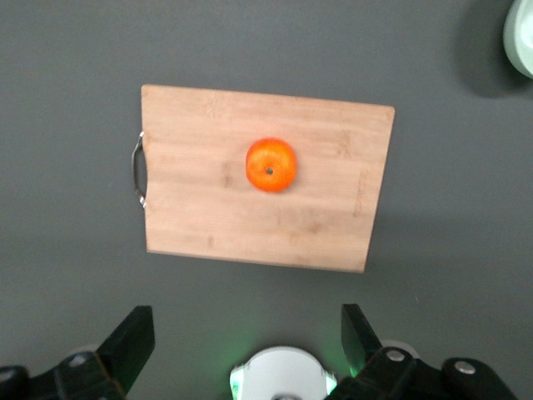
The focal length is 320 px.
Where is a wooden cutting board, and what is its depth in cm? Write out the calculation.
Position in the image: (206, 212)
Edge pixels: (146, 168), (379, 189)
Span in the image = sqrt((379 - 146)^2 + (189 - 168)^2) = 234 px
True span: about 32.6 cm
Distance = focal length * true span / span in the image = 320 * 32.6 / 234 = 44.6 cm
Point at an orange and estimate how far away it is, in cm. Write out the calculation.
Position in the image: (271, 158)
Edge pixels: (271, 137), (271, 191)
Span in the image = 191 - 137 = 54 px
True span: about 6.7 cm
Distance = focal length * true span / span in the image = 320 * 6.7 / 54 = 39.7 cm
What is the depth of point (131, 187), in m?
0.47
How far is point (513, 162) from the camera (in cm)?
44.0
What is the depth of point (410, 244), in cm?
48.1
